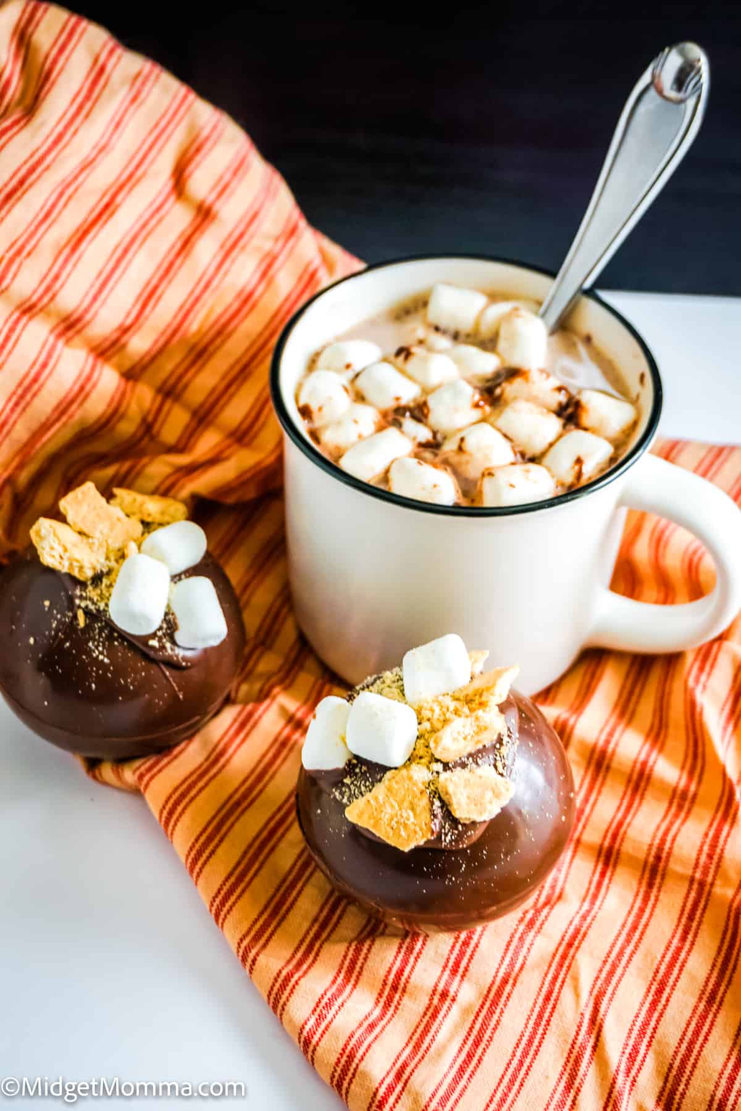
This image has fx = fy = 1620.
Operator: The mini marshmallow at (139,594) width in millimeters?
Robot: Looks like 13 millimetres.
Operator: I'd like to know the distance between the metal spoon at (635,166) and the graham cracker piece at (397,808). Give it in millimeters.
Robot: approx 174 millimetres
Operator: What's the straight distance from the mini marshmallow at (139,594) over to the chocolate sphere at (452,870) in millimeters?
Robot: Straight line: 95 millimetres.
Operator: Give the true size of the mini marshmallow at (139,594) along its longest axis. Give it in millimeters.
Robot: It's 19 millimetres long.
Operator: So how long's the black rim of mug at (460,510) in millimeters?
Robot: Best guess, 89 millimetres.
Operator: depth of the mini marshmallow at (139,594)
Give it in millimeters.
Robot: Estimated at 371 millimetres.
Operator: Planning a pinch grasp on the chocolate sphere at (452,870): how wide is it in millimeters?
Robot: 55 millimetres, roughly.
